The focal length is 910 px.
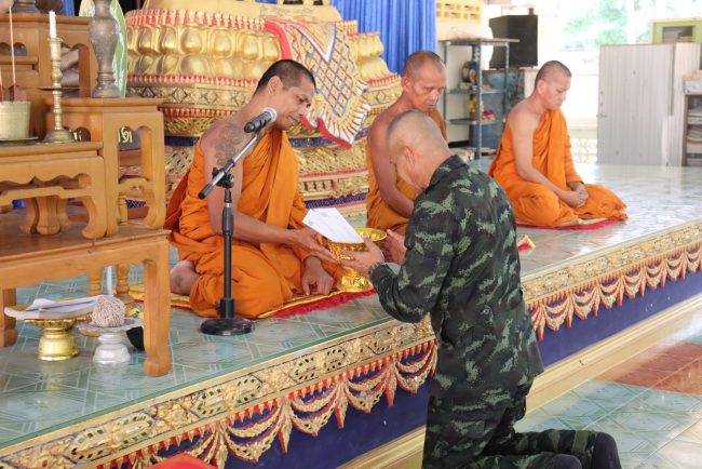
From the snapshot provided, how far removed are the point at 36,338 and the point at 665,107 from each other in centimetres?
809

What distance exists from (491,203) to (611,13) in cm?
1095

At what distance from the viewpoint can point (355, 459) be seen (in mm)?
2969

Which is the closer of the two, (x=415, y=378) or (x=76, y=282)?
(x=415, y=378)

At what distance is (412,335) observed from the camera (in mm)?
3223

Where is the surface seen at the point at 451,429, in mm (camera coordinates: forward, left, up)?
(2570, -284, -548)

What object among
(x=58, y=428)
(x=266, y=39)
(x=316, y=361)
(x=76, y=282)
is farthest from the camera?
(x=266, y=39)

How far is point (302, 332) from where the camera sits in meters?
3.05

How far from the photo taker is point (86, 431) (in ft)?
7.20

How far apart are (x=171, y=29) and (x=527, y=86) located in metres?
6.43

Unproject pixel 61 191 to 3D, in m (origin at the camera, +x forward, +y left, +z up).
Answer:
(2.23, 0.71, 0.10)

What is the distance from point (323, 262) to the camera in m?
3.63

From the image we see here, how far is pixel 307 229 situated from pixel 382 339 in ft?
1.83

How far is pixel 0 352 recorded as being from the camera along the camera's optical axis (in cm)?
283

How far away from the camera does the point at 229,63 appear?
215 inches

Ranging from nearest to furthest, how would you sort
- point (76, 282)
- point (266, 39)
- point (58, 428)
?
point (58, 428) < point (76, 282) < point (266, 39)

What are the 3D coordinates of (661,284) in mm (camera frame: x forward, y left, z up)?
(5059, -1718, -278)

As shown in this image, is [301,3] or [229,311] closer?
[229,311]

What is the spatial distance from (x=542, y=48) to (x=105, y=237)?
10826 mm

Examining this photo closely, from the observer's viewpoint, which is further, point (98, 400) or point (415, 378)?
point (415, 378)

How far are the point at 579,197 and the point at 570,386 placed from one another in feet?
5.21

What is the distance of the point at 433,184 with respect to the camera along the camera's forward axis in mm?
2457

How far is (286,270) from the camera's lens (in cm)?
353
